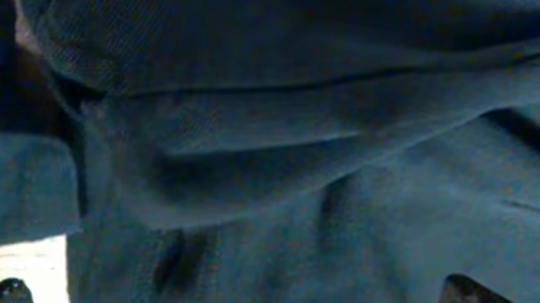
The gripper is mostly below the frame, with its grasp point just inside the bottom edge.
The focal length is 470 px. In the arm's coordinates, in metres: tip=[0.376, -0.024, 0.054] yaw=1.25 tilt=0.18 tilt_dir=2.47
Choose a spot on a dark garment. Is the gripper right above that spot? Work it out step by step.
Dark garment: at (368, 52)
Going straight down, the gripper lands at: (214, 221)
Gap right in the picture ≈ 0.037 m
Gap up in the picture ≈ 0.046 m
Picture right, in the arm's axes = (cos(yaw), sin(yaw)) = (cos(1.25), sin(1.25)) = (0.315, 0.949)
Picture up, in the arm's axes = (-sin(yaw), cos(yaw)) = (-0.949, 0.315)
Move = gap right · picture right + gap up · picture up = 0.037 · (0.315, 0.949) + 0.046 · (-0.949, 0.315) = (-0.032, 0.050) m
Target = tip + move = (0.376, -0.024) + (-0.032, 0.050) = (0.344, 0.026) m
Length of the move = √((-0.032)² + 0.050²) = 0.059 m
Lined up (within 0.02 m)? 0.059 ≥ 0.02, so no
